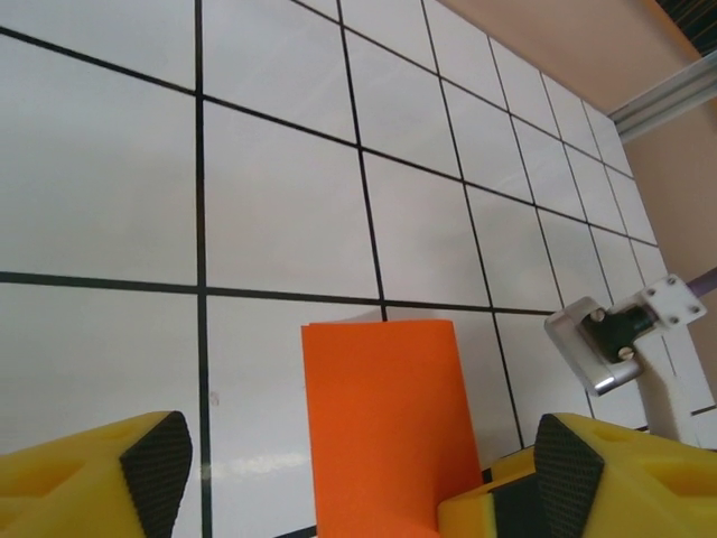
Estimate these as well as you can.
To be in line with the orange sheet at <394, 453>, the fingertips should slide 1.7 cm to the right.
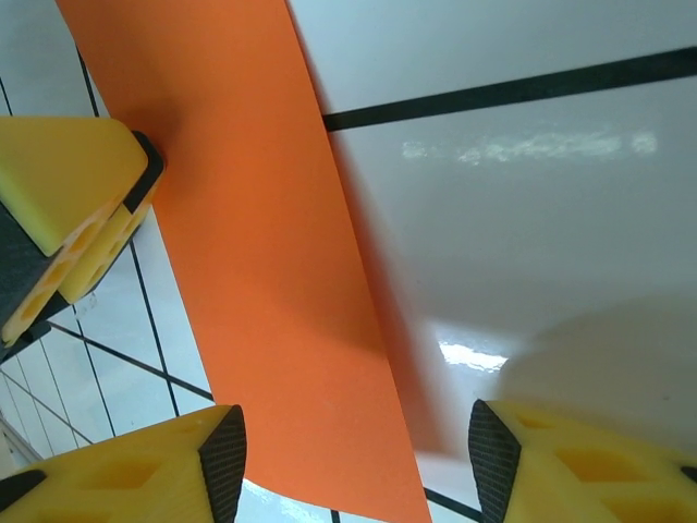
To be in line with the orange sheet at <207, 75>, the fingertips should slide 4.3 cm to the left.
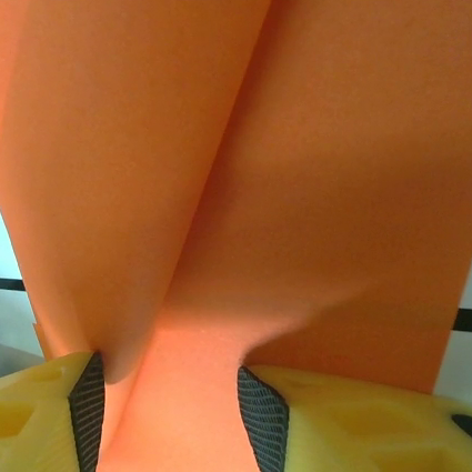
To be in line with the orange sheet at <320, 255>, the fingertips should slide 2.0 cm to the right.
